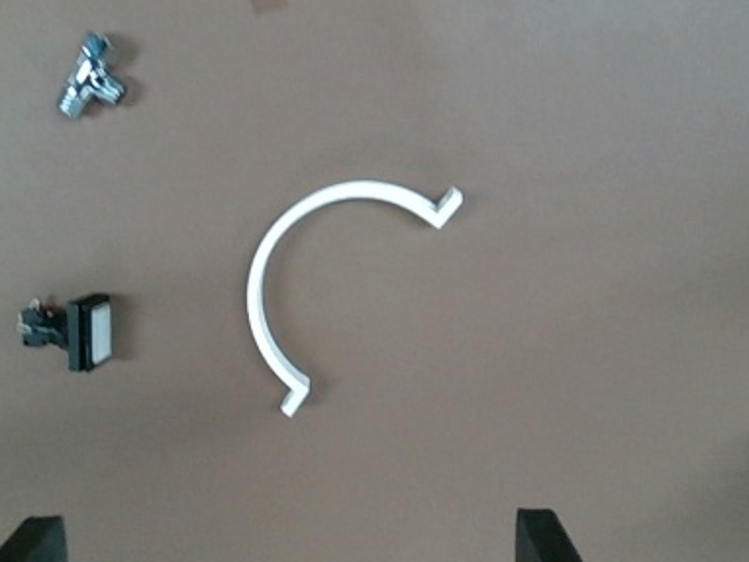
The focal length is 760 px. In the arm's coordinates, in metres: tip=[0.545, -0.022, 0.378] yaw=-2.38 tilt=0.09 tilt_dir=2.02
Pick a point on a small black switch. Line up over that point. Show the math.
Small black switch: pixel (79, 333)
Spot straight below the gripper: (343, 238)
Offset right in the picture ≈ -0.180 m
Offset up in the picture ≈ -0.057 m
Picture right, in the arm's axes = (cos(yaw), sin(yaw)) = (cos(-2.38), sin(-2.38)) = (-0.724, -0.690)
Picture up, in the arm's axes = (-sin(yaw), cos(yaw)) = (0.690, -0.724)
Move = offset right × picture right + offset up × picture up = -0.180 × (-0.724, -0.690) + (-0.057) × (0.690, -0.724) = (0.091, 0.165) m
Target = tip + move = (0.545, -0.022) + (0.091, 0.165) = (0.636, 0.143) m
Length of the move = √(0.091² + 0.165²) = 0.188 m
Lined up already (within 0.02 m)? 0.188 ≥ 0.02, so no
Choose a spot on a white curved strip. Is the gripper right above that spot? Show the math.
White curved strip: pixel (257, 277)
Spot straight below the gripper: (343, 238)
Offset right in the picture ≈ -0.060 m
Offset up in the picture ≈ -0.023 m
Picture right, in the arm's axes = (cos(yaw), sin(yaw)) = (cos(-2.38), sin(-2.38)) = (-0.724, -0.690)
Picture up, in the arm's axes = (-sin(yaw), cos(yaw)) = (0.690, -0.724)
Move = offset right × picture right + offset up × picture up = -0.060 × (-0.724, -0.690) + (-0.023) × (0.690, -0.724) = (0.028, 0.058) m
Target = tip + move = (0.545, -0.022) + (0.028, 0.058) = (0.573, 0.036) m
Length of the move = √(0.028² + 0.058²) = 0.064 m
Lined up (within 0.02 m)? 0.064 ≥ 0.02, so no
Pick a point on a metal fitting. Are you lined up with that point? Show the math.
Metal fitting: pixel (91, 81)
Spot straight below the gripper: (343, 238)
Offset right in the picture ≈ -0.165 m
Offset up in the picture ≈ 0.112 m
Picture right, in the arm's axes = (cos(yaw), sin(yaw)) = (cos(-2.38), sin(-2.38)) = (-0.724, -0.690)
Picture up, in the arm's axes = (-sin(yaw), cos(yaw)) = (0.690, -0.724)
Move = offset right × picture right + offset up × picture up = -0.165 × (-0.724, -0.690) + 0.112 × (0.690, -0.724) = (0.197, 0.033) m
Target = tip + move = (0.545, -0.022) + (0.197, 0.033) = (0.742, 0.011) m
Length of the move = √(0.197² + 0.033²) = 0.200 m
Lined up (within 0.02 m)? 0.200 ≥ 0.02, so no
